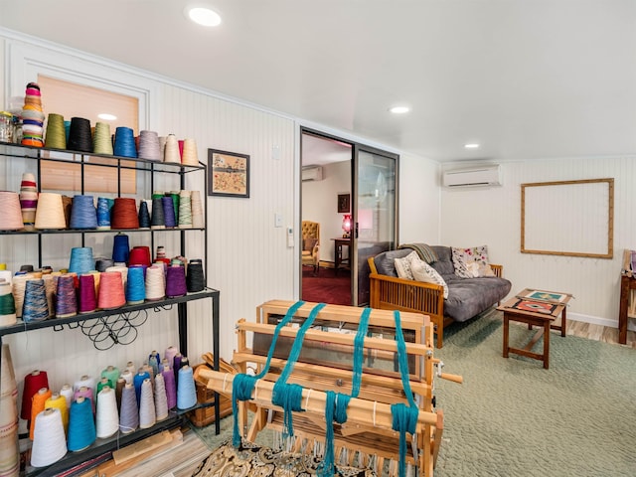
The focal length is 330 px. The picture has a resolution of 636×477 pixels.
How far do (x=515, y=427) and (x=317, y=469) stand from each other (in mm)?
1644

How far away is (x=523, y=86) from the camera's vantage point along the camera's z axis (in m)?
2.22

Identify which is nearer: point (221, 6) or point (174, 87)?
point (221, 6)

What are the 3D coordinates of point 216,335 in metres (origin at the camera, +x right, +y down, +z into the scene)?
(-0.59, 0.56, 1.95)

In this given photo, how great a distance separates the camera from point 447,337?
365 cm

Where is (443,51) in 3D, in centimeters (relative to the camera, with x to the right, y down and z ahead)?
(67, -99, 177)

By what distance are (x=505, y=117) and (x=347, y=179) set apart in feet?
13.5

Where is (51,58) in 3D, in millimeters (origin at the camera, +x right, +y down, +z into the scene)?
(-1414, -956, 1772)

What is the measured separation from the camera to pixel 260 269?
279 cm

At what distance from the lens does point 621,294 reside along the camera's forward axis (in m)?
3.58

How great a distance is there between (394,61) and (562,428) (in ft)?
8.04

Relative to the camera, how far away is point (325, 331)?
1.29 m

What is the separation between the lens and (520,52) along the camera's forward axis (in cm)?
176

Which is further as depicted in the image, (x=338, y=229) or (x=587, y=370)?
(x=338, y=229)

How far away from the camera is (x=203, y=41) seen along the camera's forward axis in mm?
1709

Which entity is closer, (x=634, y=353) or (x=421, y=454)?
(x=421, y=454)

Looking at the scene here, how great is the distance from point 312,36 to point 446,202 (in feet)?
14.3

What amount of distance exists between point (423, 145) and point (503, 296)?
2.18m

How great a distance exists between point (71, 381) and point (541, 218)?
536 cm

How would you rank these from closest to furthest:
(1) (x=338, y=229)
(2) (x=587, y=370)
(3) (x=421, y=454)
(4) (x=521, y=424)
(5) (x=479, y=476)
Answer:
(3) (x=421, y=454), (5) (x=479, y=476), (4) (x=521, y=424), (2) (x=587, y=370), (1) (x=338, y=229)

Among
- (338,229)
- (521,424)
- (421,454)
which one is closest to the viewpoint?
(421,454)

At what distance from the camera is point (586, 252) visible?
4.33m

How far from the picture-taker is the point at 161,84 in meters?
2.17
